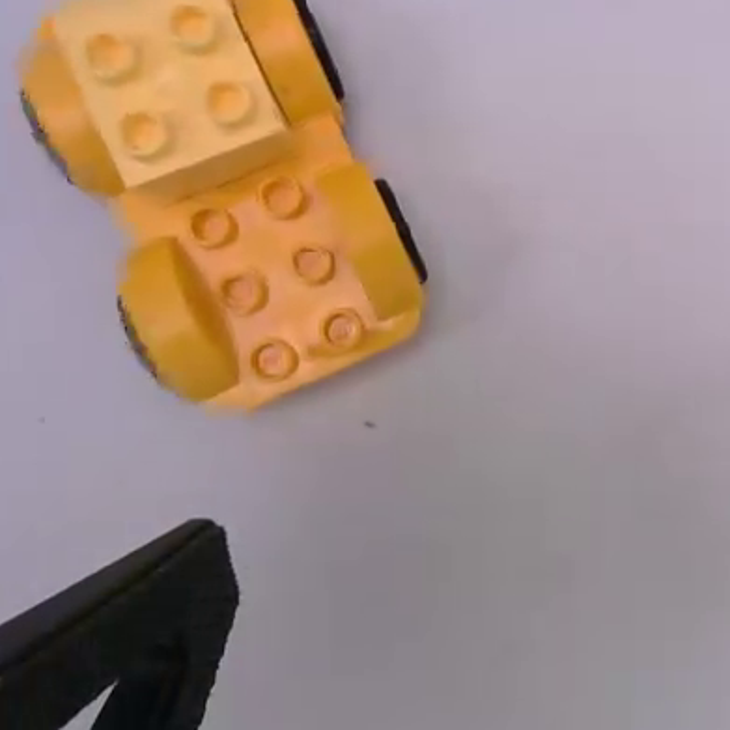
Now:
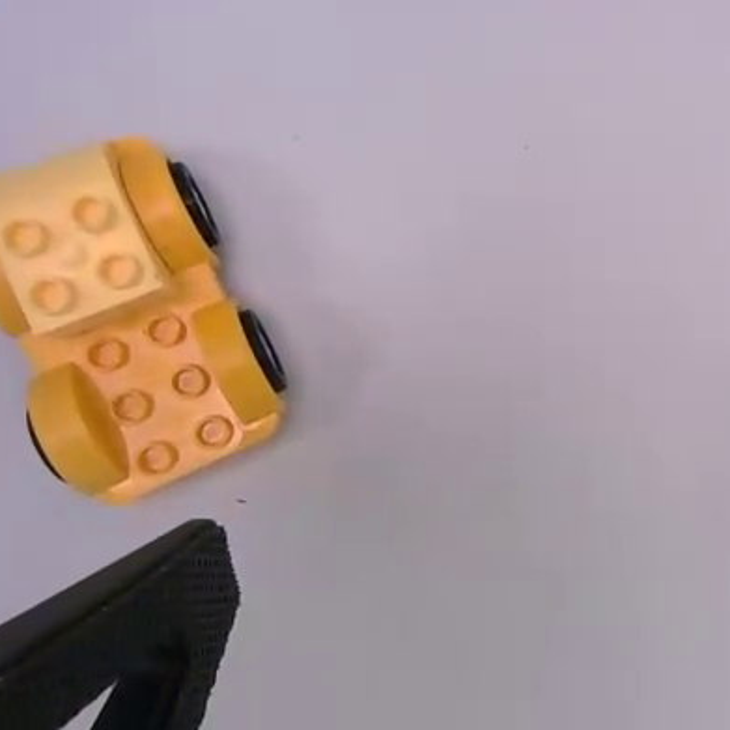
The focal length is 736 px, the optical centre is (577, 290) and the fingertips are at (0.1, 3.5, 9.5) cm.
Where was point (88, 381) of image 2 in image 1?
[190, 261]
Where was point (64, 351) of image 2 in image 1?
[162, 222]
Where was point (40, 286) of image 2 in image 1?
[131, 121]
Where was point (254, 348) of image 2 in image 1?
[393, 222]
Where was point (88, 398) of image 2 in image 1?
[191, 282]
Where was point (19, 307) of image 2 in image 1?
[107, 152]
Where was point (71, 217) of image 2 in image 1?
[169, 31]
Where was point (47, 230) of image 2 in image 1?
[139, 47]
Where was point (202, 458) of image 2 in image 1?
[326, 363]
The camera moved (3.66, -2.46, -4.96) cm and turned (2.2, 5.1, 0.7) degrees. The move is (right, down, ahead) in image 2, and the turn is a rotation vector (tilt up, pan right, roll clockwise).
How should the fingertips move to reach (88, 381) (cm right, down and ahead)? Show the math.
Match in image 1: (190, 261)
Lens distortion: small
Without the rotation = (190, 261) rotated by (-2.2, -5.1, -0.7) degrees = (102, 294)
Shift in y = 294 - 381 = -87 px
Pixels from centre = 294 - 290 = 4 px
Depth = (focal length * move down - pixels from centre * move ahead) / shift = (736 * (-2.46) - 4 * (-4.96)) / (-87) = (-1810.56 - (-19.84)) / (-87) = -1790.72 / (-87) = 20.6 cm
Right of the camera ≈ -13.9 cm
Down from the camera ≈ 2.6 cm
From the fingertips = (right, down, depth) - fingertips = (-13.9, 2.6, 20.6) - (0.1, 3.5, 9.5) = (-14.0, -0.9, 11.1) cm
Between the fingers? no
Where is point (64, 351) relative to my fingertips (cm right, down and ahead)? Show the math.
Match in image 1: (162, 222)
Lens distortion: small
Without the rotation = (162, 222) rotated by (-2.2, -5.1, -0.7) degrees = (71, 253)
Shift in y = 253 - 351 = -98 px
Pixels from centre = 253 - 290 = -37 px
Depth = (focal length * move down - pixels from centre * move ahead) / shift = (736 * (-2.46) - (-37) * (-4.96)) / (-98) = (-1810.56 - 183.52) / (-98) = -1994.08 / (-98) = 20.3 cm
Right of the camera ≈ -14.4 cm
Down from the camera ≈ 1.7 cm
From the fingertips = (right, down, depth) - fingertips = (-14.4, 1.7, 20.3) - (0.1, 3.5, 9.5) = (-14.5, -1.8, 10.8) cm
Between the fingers? no
